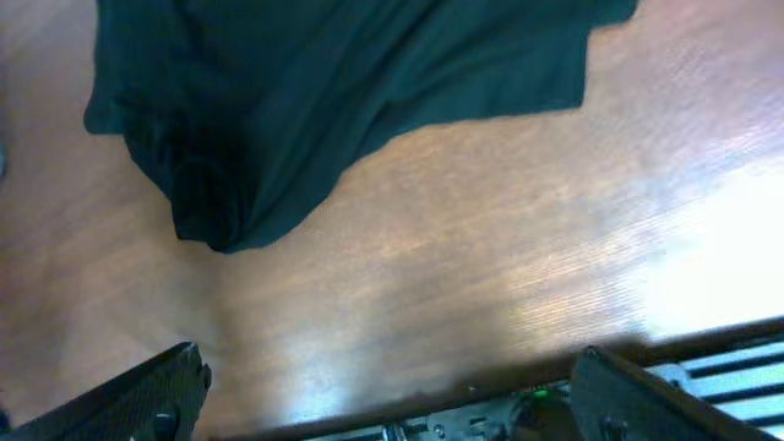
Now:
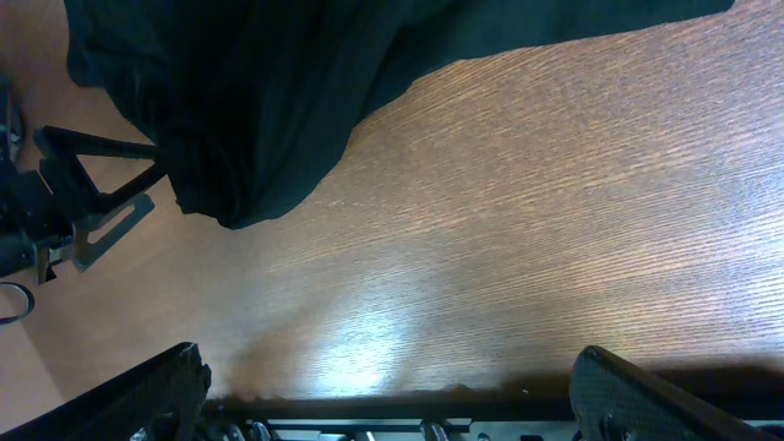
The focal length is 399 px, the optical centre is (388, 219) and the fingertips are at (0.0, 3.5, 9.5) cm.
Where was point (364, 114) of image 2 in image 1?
[353, 161]
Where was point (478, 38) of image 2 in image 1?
[439, 111]
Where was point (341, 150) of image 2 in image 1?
[330, 188]
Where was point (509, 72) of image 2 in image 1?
[456, 138]
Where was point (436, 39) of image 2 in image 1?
[409, 112]
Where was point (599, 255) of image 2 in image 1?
[521, 265]
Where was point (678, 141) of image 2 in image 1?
[564, 183]
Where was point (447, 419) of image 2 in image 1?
[406, 420]
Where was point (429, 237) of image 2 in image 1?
[395, 258]
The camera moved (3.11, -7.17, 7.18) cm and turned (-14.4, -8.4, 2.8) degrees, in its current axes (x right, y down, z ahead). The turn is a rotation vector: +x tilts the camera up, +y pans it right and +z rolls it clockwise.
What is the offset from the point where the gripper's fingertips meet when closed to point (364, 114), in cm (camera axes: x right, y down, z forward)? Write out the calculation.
Match in image 1: (353, 161)
Lens distortion: small
Corrected for the turn = (353, 161) rotated by (14.4, 8.4, -2.8) degrees = (406, 53)
Shift in y = 53 - 114 = -61 px
Pixels from centre = 53 - 219 = -166 px
Depth = (focal length · move down - pixels from centre · move ahead) / shift = (399 · (-7.17) - (-166) · 7.18) / (-61) = (-2860.83 - (-1191.88)) / (-61) = -1668.95 / (-61) = 27.4 cm
Right of the camera = (x - centre x) · depth / focal length = (364 - 388) · 27.4 / 399 = -1.6 cm
Down from the camera = (y - centre y) · depth / focal length = (114 - 219) · 27.4 / 399 = -7.2 cm
From the fingertips = (right, down, depth) - fingertips = (-1.6, -7.2, 27.4) - (0.0, 3.5, 9.5) = (-1.6, -10.7, 17.9) cm
Would the fingertips close on that exact spot? no
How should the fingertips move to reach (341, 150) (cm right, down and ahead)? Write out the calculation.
Match in image 1: (330, 188)
Lens distortion: small
Corrected for the turn = (330, 188) rotated by (14.4, 8.4, -2.8) degrees = (384, 85)
Shift in y = 85 - 150 = -65 px
Pixels from centre = 85 - 219 = -134 px
Depth = (focal length · move down - pixels from centre · move ahead) / shift = (399 · (-7.17) - (-134) · 7.18) / (-65) = (-2860.83 - (-962.12)) / (-65) = -1898.71 / (-65) = 29.2 cm
Right of the camera = (x - centre x) · depth / focal length = (341 - 388) · 29.2 / 399 = -3.4 cm
Down from the camera = (y - centre y) · depth / focal length = (150 - 219) · 29.2 / 399 = -5.0 cm
From the fingertips = (right, down, depth) - fingertips = (-3.4, -5.0, 29.2) - (0.0, 3.5, 9.5) = (-3.4, -8.5, 19.7) cm
Would the fingertips close on that exact spot? no
